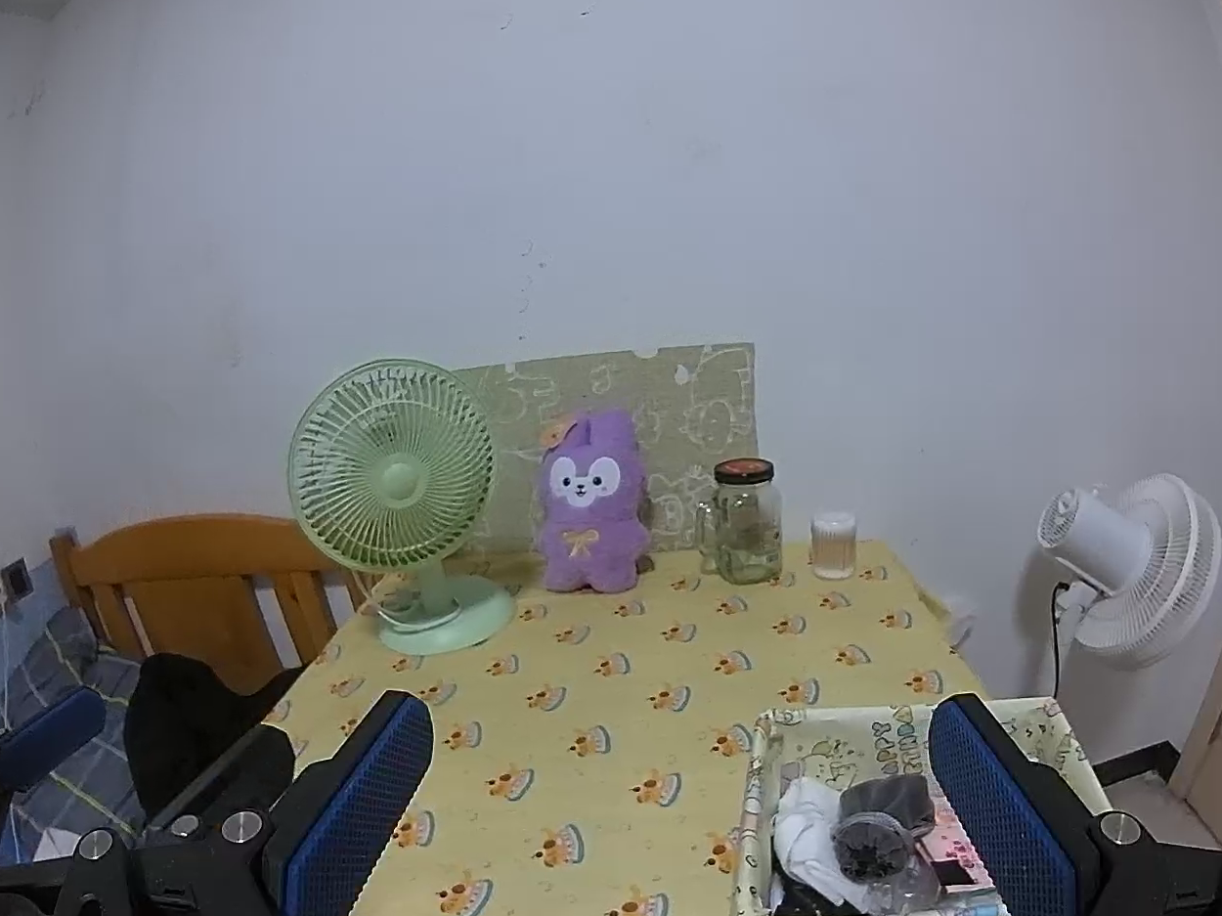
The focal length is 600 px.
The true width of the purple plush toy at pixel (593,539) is 12 cm.
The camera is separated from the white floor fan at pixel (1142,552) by 64 cm.
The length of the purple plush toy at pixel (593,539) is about 22 cm.
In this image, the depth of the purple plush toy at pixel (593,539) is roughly 72 cm.
